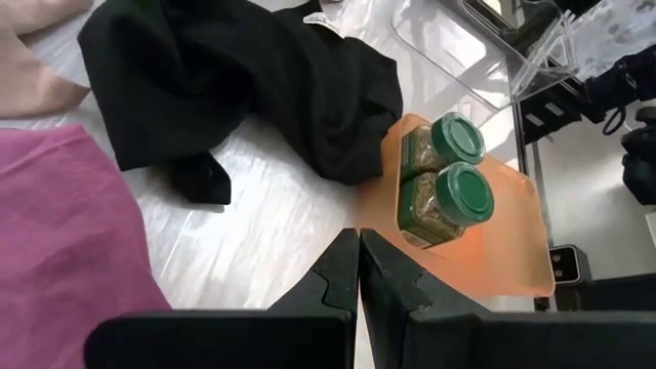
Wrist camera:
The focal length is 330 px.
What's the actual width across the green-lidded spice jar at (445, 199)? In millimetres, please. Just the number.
69
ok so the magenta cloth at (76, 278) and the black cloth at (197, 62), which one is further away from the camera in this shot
black cloth
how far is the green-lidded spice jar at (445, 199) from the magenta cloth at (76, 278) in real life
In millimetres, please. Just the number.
206
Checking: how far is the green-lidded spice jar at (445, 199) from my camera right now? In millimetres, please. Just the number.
225
